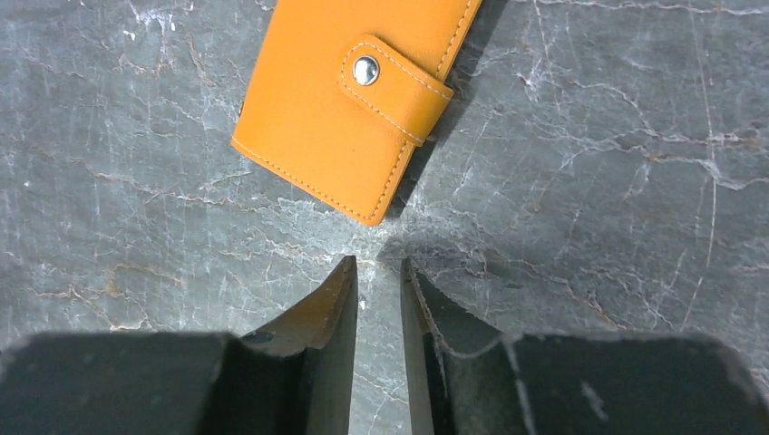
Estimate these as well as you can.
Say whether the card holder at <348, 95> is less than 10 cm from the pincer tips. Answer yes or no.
yes

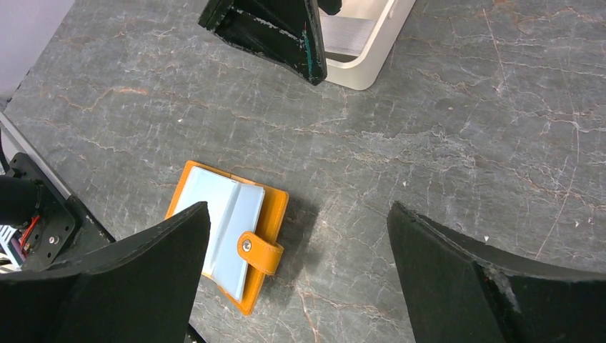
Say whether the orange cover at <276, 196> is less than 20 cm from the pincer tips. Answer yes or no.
yes

